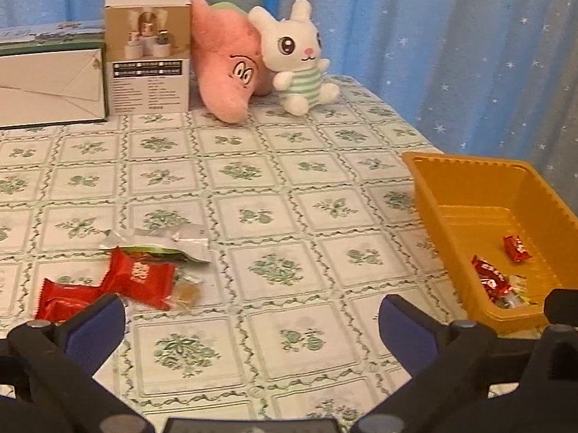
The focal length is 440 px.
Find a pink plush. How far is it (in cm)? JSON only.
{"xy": [226, 42], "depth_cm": 68.7}
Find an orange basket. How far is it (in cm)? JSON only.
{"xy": [472, 202], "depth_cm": 55.3}
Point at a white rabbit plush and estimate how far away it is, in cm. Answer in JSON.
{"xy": [291, 50], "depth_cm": 67.6}
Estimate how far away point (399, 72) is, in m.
0.992
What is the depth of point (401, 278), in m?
0.440
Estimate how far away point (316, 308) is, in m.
0.401
